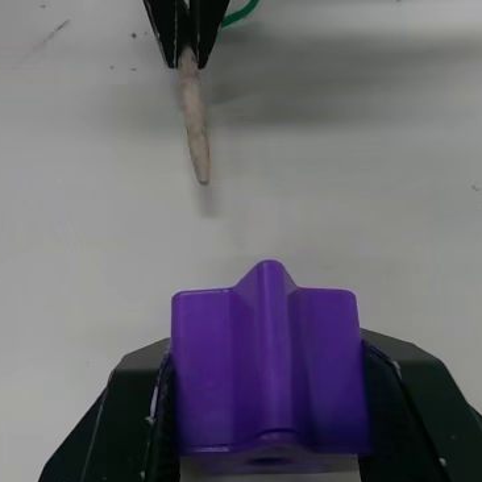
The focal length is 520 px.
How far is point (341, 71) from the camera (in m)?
0.141
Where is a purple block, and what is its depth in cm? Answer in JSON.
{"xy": [266, 349], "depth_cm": 7.8}
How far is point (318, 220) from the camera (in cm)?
12.1
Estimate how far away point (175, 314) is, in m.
0.088
